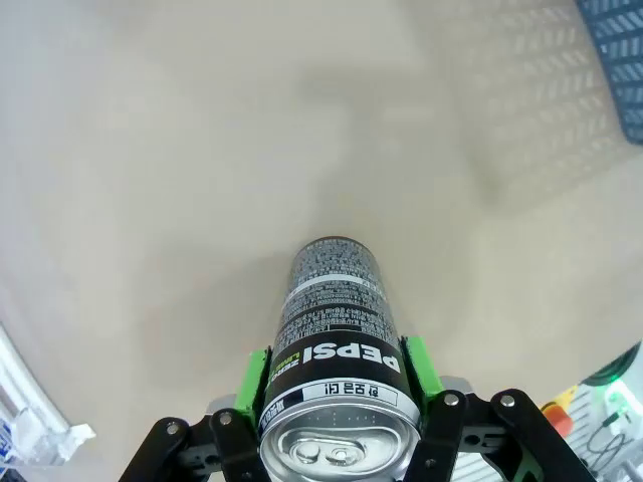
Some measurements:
In terms of distance to the camera, between the spot at (x=509, y=309) and the spot at (x=322, y=61) the larger belongs to the spot at (x=509, y=309).
Comparing how far the spot at (x=116, y=233) and the spot at (x=133, y=422) are from the camera, the nearer is the spot at (x=116, y=233).
The distance of the spot at (x=256, y=280) from the spot at (x=509, y=309) is about 18.8 cm.
Looking through the camera, the spot at (x=213, y=110) is about 20.8 cm away.
Measured from the camera, the farther of the spot at (x=434, y=426) and the spot at (x=256, y=280) is the spot at (x=256, y=280).
